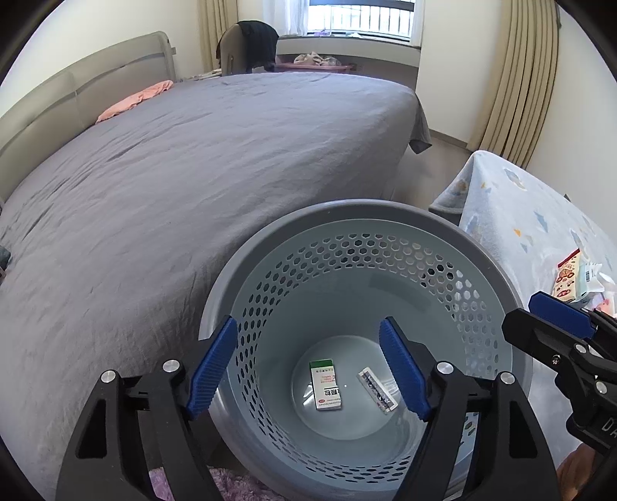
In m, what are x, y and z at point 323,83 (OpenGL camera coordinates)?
(0.050, 0.611, -0.658)

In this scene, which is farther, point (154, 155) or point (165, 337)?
point (154, 155)

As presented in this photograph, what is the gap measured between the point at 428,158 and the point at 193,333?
5.344ft

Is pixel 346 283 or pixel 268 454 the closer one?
pixel 268 454

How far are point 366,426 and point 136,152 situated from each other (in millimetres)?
627

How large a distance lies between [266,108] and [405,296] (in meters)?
0.449

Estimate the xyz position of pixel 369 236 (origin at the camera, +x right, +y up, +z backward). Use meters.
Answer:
(0.066, 0.024, -0.252)

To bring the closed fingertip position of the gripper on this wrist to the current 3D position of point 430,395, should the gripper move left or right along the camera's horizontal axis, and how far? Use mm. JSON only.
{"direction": "right", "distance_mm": 41}

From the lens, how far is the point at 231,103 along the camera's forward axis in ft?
1.599

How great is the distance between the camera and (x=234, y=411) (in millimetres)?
112

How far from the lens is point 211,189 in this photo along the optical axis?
234mm

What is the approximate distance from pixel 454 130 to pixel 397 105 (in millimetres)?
1375

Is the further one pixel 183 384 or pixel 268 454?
pixel 268 454

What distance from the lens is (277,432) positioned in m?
0.160

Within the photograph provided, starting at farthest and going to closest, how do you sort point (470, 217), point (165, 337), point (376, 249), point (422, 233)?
1. point (470, 217)
2. point (376, 249)
3. point (422, 233)
4. point (165, 337)

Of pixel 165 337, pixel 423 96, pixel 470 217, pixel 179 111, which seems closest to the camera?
pixel 165 337

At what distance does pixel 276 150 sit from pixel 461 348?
336 mm

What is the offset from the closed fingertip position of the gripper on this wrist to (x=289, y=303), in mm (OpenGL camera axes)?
(-22, -18, -140)

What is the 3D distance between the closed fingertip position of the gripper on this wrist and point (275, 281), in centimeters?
10.9

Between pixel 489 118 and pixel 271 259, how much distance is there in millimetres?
1929

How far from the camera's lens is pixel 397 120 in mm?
571

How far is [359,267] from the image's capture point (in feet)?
0.934

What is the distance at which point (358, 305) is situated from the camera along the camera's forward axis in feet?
1.098

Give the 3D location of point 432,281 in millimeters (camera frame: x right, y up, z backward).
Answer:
(145, -27, -250)

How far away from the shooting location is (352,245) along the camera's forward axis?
10.29 inches

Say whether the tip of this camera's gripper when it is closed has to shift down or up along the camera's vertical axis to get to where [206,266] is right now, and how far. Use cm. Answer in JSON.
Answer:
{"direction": "up", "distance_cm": 2.8}

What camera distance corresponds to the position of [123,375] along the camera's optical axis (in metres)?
0.126
